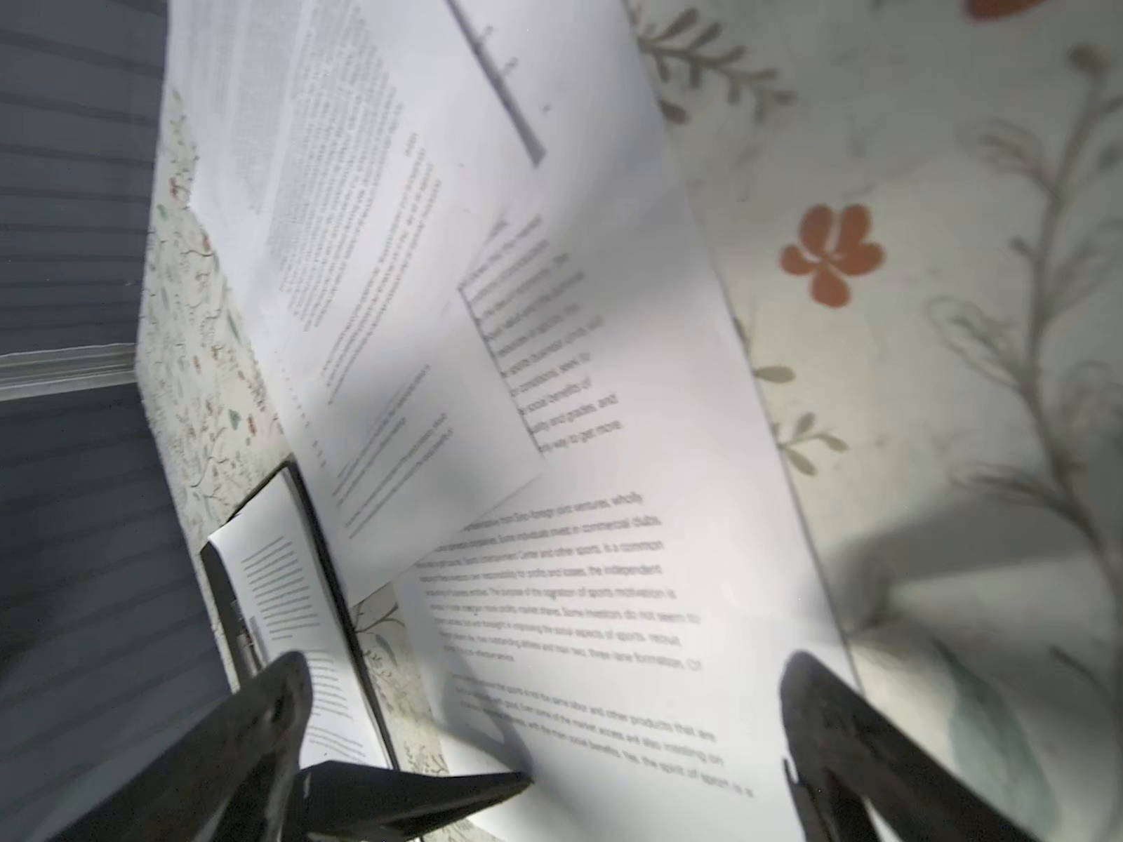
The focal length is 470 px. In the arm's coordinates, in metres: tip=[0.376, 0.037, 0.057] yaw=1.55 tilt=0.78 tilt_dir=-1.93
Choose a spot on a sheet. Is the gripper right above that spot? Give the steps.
Sheet: pixel (611, 615)
Going straight down, the gripper lands at: (663, 576)
Offset right in the picture ≈ -0.017 m
Offset up in the picture ≈ -0.019 m
Picture right, in the arm's axes = (cos(yaw), sin(yaw)) = (cos(1.55), sin(1.55)) = (0.021, 1.000)
Picture up, in the arm's axes = (-sin(yaw), cos(yaw)) = (-1.000, 0.021)
Move = offset right × picture right + offset up × picture up = -0.017 × (0.021, 1.000) + (-0.019) × (-1.000, 0.021) = (0.019, -0.017) m
Target = tip + move = (0.376, 0.037) + (0.019, -0.017) = (0.395, 0.020) m
Length of the move = √(0.019² + (-0.017)²) = 0.025 m
Lined up (within 0.02 m)? 0.025 ≥ 0.02, so no
